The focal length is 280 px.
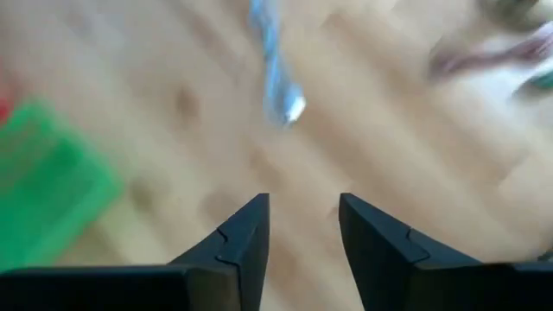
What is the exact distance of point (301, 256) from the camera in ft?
0.988

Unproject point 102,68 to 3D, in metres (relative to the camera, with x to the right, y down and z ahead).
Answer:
(-0.220, -0.108, 0.340)

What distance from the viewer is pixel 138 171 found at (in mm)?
313

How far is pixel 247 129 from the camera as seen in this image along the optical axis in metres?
0.332

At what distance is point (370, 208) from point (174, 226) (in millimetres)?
264

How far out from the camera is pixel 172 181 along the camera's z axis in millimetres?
312

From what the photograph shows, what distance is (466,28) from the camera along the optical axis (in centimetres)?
38.5

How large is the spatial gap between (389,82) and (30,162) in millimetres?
421

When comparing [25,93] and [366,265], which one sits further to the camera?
[25,93]

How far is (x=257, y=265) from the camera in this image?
79 millimetres

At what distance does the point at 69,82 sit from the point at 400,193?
16.34 inches

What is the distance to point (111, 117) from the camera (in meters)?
0.326

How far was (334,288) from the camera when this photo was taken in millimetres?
296

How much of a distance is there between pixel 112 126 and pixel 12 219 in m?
0.137

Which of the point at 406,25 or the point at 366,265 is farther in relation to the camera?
the point at 406,25

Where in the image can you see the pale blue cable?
(276, 79)

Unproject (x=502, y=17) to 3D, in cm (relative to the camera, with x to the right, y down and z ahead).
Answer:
(29.3, -18.4, 36.8)

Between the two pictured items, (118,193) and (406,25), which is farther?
(406,25)
